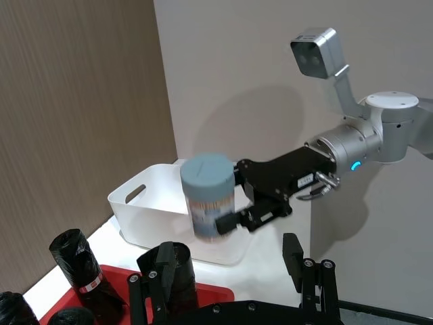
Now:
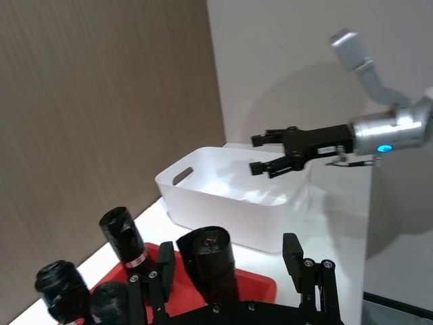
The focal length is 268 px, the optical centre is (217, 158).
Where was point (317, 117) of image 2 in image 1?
[263, 134]
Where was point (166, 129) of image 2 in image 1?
[117, 146]
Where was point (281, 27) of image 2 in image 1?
[229, 51]
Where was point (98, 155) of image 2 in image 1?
[43, 175]
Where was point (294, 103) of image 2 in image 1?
[242, 121]
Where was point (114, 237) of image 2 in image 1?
[65, 262]
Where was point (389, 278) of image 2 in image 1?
hidden
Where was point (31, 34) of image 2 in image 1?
out of view
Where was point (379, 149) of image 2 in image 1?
moved
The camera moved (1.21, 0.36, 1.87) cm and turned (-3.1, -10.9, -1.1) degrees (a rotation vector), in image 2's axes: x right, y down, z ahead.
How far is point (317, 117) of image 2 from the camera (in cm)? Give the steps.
Match in image 1: (263, 134)
Lens distortion: small
Without the rotation = (263, 134) rotated by (3.1, 10.9, 1.1) degrees = (319, 119)
Disparity in x = 319 - 317 = 2 px, too small to triangulate
Depth by eye ~ 82.0 cm
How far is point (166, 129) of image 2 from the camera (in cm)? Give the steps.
Match in image 1: (117, 146)
Lens distortion: small
Without the rotation = (117, 146) rotated by (3.1, 10.9, 1.1) degrees = (172, 131)
Disparity in x = 172 - 166 = 6 px, too small to triangulate
Depth by eye ~ 72.3 cm
